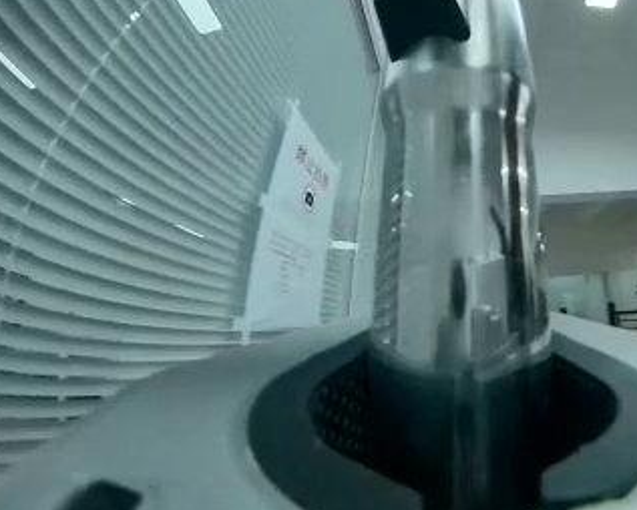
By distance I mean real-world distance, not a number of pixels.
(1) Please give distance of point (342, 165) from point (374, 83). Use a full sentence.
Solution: The distance from point (342, 165) to point (374, 83) is 565mm.
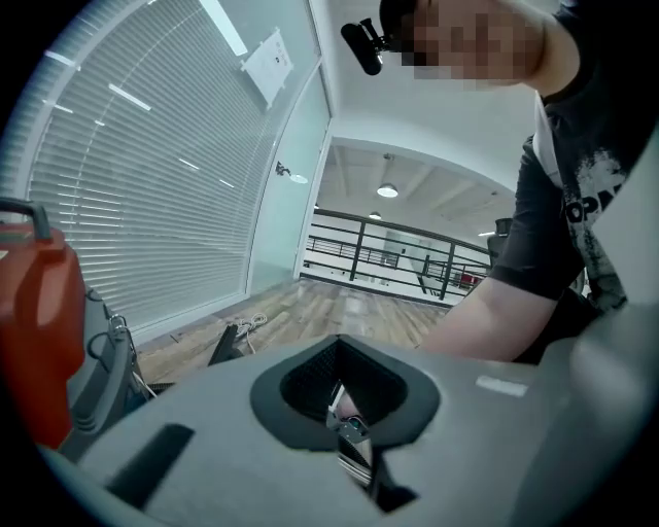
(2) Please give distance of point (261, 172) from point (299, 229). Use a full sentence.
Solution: The distance from point (261, 172) to point (299, 229) is 892mm.
